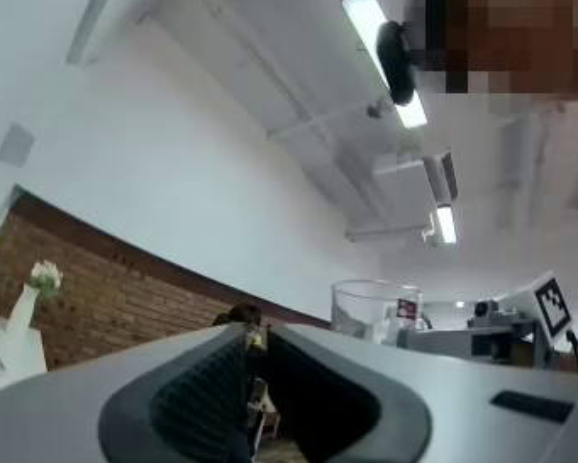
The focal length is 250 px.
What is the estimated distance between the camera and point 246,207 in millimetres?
2319

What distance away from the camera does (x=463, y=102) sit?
217.5cm

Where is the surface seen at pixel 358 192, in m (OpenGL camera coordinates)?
(0.942, 0.515, -3.395)

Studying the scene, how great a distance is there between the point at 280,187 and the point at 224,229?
936mm

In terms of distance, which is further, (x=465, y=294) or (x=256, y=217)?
(x=465, y=294)

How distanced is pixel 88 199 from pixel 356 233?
365.2 centimetres

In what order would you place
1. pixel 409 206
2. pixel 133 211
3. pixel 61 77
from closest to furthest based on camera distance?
pixel 61 77, pixel 133 211, pixel 409 206

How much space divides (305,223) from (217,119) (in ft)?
5.263

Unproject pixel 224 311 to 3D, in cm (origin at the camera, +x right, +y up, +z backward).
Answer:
(-55.9, -71.6, -219.2)

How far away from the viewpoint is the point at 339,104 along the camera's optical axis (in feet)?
7.686

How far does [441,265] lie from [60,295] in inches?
217.83

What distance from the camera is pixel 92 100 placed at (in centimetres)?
121.2

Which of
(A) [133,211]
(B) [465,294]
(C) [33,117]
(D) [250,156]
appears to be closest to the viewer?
(C) [33,117]

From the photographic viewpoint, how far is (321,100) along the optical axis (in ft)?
7.696

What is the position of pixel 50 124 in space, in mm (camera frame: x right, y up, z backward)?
(-1278, 554, -959)

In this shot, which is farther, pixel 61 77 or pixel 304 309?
pixel 304 309

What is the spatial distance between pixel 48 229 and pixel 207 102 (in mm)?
1611

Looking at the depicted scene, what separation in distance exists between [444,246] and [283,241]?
368.4 cm

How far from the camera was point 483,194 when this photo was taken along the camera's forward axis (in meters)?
3.382

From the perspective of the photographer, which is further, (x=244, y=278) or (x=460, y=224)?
(x=460, y=224)

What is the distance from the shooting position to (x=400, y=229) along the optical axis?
3.710 meters

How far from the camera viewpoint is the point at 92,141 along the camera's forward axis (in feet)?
4.056

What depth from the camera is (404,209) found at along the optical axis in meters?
2.975
